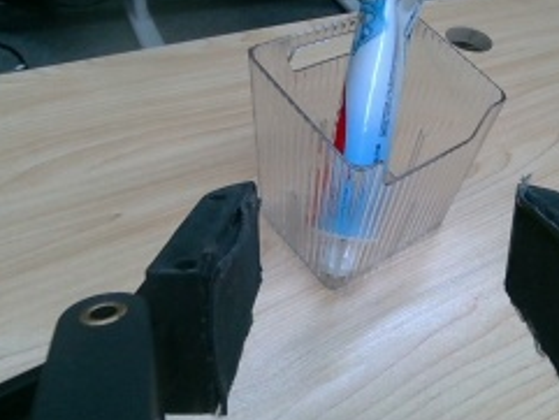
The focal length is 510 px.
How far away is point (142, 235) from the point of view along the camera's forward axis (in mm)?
316

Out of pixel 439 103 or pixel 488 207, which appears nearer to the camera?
pixel 439 103

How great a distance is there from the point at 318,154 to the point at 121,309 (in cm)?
16.8

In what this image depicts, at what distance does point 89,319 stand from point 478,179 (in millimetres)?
340

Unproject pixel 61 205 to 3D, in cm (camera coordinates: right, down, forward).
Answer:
(-13.4, -0.3, 33.0)

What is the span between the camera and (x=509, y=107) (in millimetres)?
421

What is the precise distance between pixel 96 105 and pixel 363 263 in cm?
24.0

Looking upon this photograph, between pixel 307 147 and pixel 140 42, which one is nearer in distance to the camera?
pixel 307 147

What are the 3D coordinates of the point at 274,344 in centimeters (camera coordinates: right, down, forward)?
(-0.2, 7.2, 27.4)

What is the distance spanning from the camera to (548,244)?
0.081 metres

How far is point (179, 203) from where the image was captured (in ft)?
1.098

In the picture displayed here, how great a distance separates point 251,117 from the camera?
15.57 inches

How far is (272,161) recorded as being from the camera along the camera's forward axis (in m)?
0.277

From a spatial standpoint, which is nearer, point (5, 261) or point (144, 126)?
point (5, 261)

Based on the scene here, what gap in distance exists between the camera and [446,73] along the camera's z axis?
28.0 cm

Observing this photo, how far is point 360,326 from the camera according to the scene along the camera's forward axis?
0.281 metres

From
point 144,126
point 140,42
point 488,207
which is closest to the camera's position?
point 488,207

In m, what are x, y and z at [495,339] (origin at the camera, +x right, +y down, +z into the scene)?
(0.123, 0.074, 0.277)

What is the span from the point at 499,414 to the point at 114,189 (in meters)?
0.265

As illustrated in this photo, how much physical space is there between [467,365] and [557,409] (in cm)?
5.0

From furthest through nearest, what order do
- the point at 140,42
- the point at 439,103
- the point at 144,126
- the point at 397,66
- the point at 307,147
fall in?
the point at 140,42, the point at 144,126, the point at 439,103, the point at 397,66, the point at 307,147

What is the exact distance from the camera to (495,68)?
1.509 feet

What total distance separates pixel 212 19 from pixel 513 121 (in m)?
1.464
